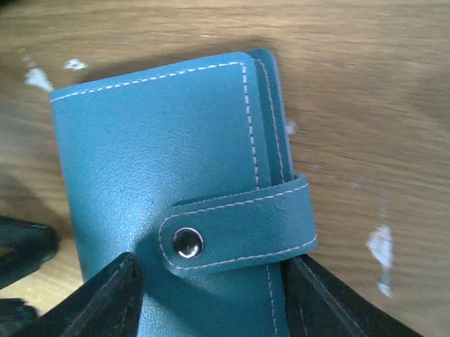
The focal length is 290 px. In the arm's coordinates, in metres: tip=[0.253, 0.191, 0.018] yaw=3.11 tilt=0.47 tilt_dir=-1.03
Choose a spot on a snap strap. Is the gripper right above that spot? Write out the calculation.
Snap strap: at (264, 226)
Where the gripper would land: (213, 268)
Error right in the picture: about 0.017 m
Error up in the picture: about 0.018 m
Picture right, in the arm's axes = (cos(yaw), sin(yaw)) = (cos(3.11), sin(3.11)) = (-1.000, 0.032)
Picture up, in the arm's axes = (-sin(yaw), cos(yaw)) = (-0.032, -1.000)
Move = error right * picture right + error up * picture up = 0.017 * (-1.000, 0.032) + 0.018 * (-0.032, -1.000) = (-0.018, -0.017) m
New position = tip + move = (0.253, 0.191) + (-0.018, -0.017) = (0.235, 0.174) m
Distance to move = sqrt((-0.018)^2 + (-0.017)^2) = 0.025 m
Lined up (within 0.02 m)? 0.025 >= 0.02, so no
